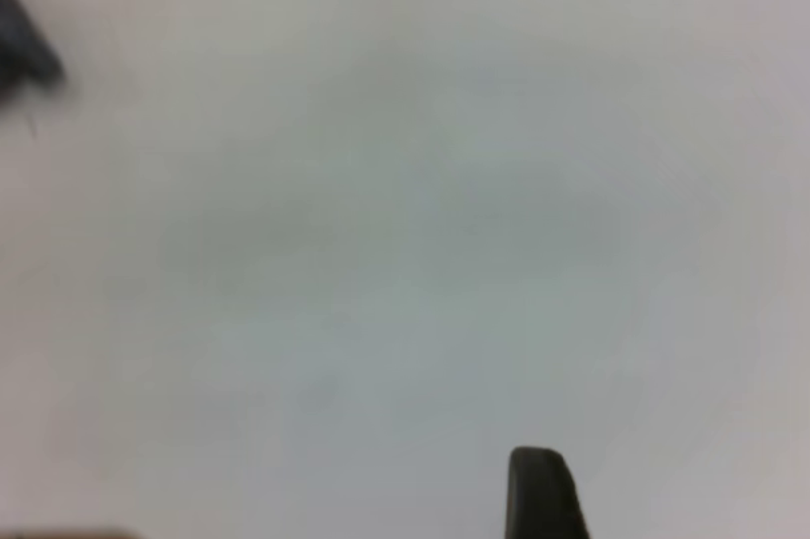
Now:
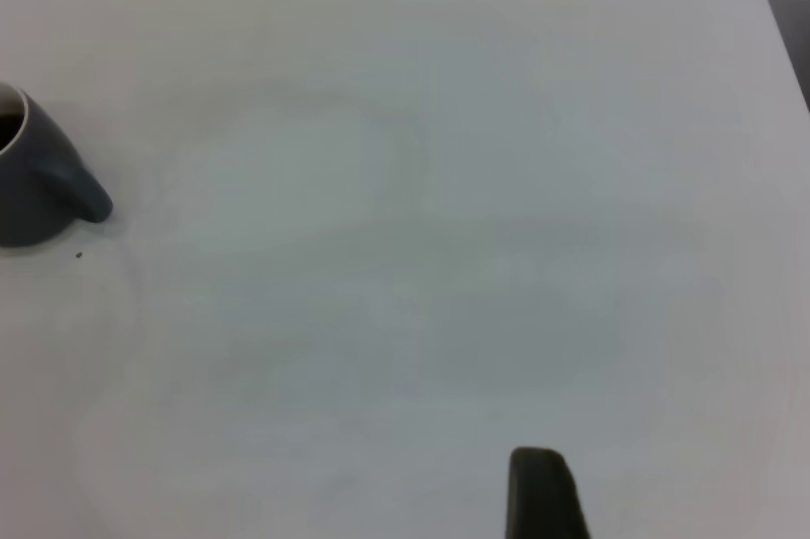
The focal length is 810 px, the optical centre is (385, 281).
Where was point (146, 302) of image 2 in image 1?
[106, 182]
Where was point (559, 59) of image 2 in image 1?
out of view
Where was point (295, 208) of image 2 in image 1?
[268, 83]
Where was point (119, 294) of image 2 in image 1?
[77, 172]
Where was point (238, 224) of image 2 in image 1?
[205, 99]
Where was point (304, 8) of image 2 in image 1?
out of view
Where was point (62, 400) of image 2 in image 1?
[19, 287]
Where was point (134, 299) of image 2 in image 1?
[93, 179]
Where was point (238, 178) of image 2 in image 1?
[204, 45]
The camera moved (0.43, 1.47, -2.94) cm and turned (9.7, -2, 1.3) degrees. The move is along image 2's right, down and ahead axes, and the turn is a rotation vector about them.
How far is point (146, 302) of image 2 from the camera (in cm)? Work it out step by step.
Same point in image 1: (106, 182)
Lens distortion: small
Without the rotation = (106, 182) rotated by (-9.7, 2, -1.3) degrees = (138, 326)
Disparity in y = 326 - 302 = 24 px
Pixels from centre = 326 - 281 = 45 px
Depth = (focal length * move down - pixels from centre * move ahead) / disparity = (810 * 1.47 - 45 * (-2.94)) / 24 = (1190.7 - (-132.3)) / 24 = 1323 / 24 = 55.1 cm
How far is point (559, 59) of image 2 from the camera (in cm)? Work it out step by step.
Same point in image 1: out of view, so can't triangulate
Depth ≈ 62.5 cm
